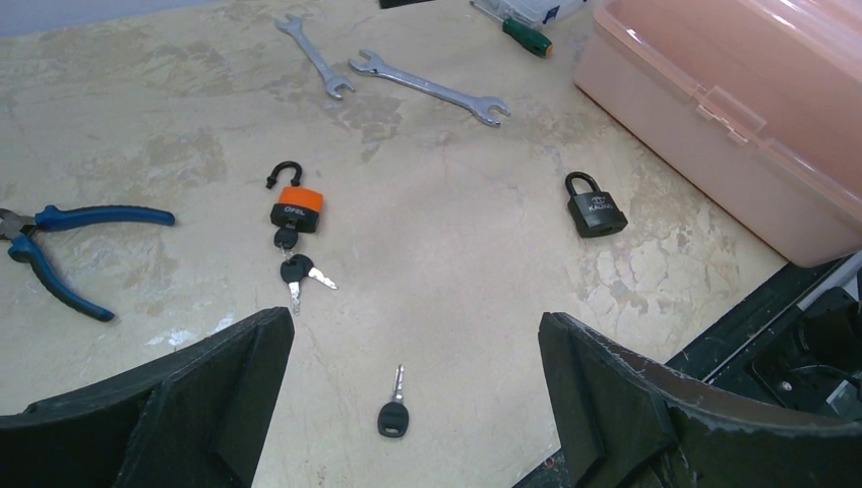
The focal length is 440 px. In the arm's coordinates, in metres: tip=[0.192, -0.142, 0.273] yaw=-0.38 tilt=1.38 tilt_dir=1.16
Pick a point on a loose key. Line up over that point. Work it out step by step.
Loose key: at (392, 407)
Going straight down, the gripper lands at: (379, 432)
Error right in the picture ≈ 0.010 m
Error up in the picture ≈ 0.020 m
Picture right, in the arm's axes = (cos(yaw), sin(yaw)) = (cos(-0.38), sin(-0.38)) = (0.929, -0.371)
Picture up, in the arm's axes = (-sin(yaw), cos(yaw)) = (0.371, 0.929)
Move = error right × picture right + error up × picture up = 0.010 × (0.929, -0.371) + 0.020 × (0.371, 0.929) = (0.017, 0.015) m
New position = tip + move = (0.192, -0.142) + (0.017, 0.015) = (0.209, -0.127) m
Distance to move = √(0.017² + 0.015²) = 0.023 m
Lined up already (within 0.02 m)? 0.023 ≥ 0.02, so no
